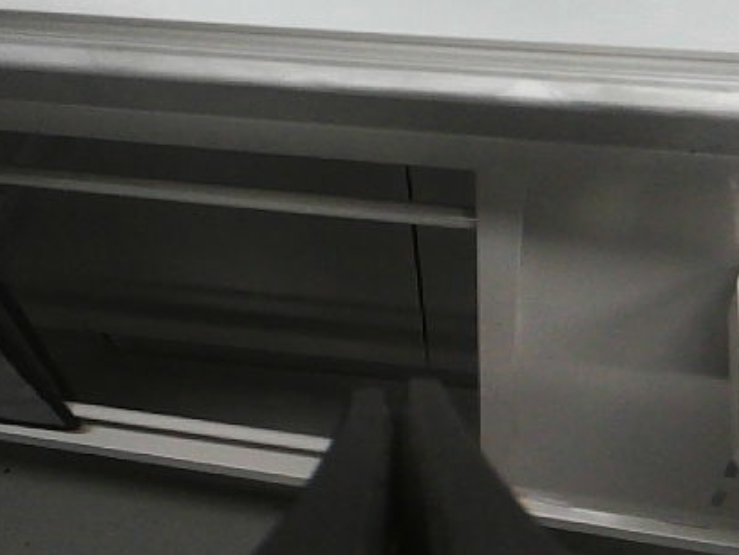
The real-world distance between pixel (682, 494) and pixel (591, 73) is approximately 38.0 cm.
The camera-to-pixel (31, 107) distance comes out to 36.5 cm.
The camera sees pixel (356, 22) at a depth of 27.5 cm.
